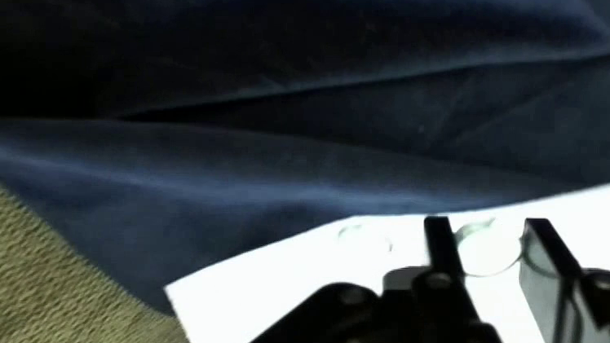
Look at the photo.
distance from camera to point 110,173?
I'd estimate 19.1 cm.

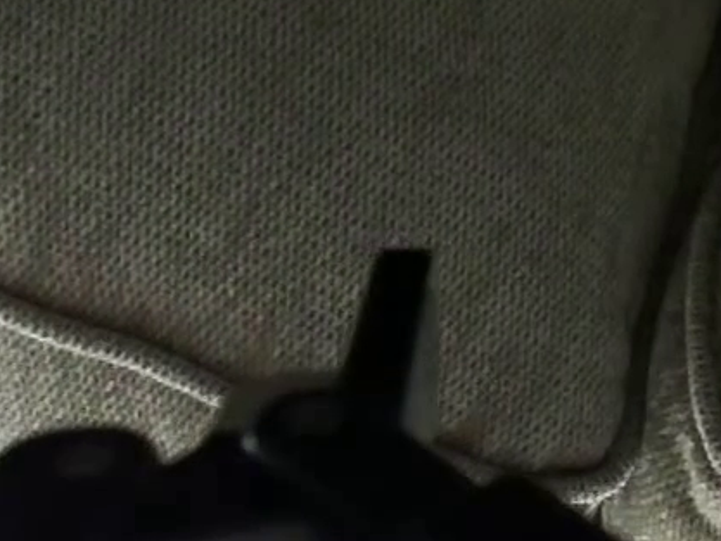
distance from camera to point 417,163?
I'd estimate 36.5 cm.

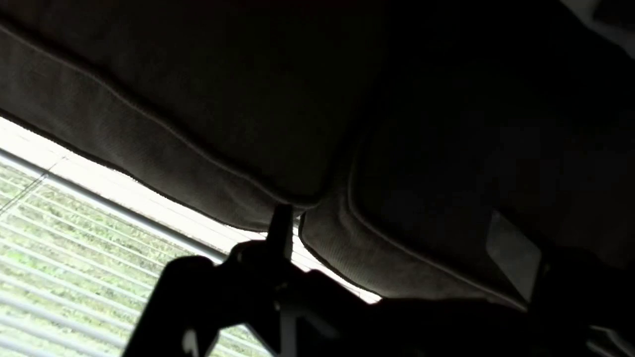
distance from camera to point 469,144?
I'd estimate 34.6 cm.

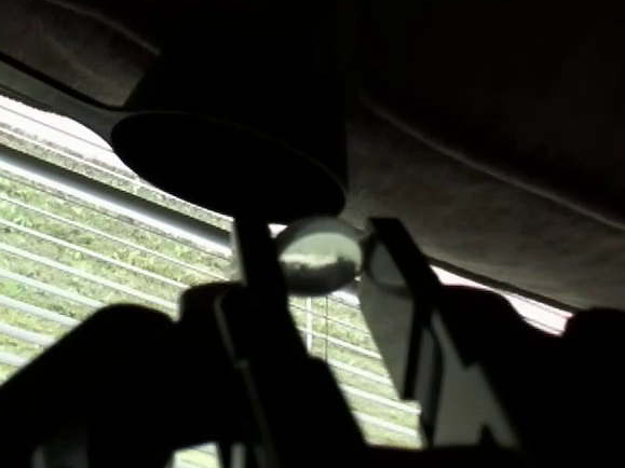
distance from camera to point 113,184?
I'd estimate 59.8 cm.

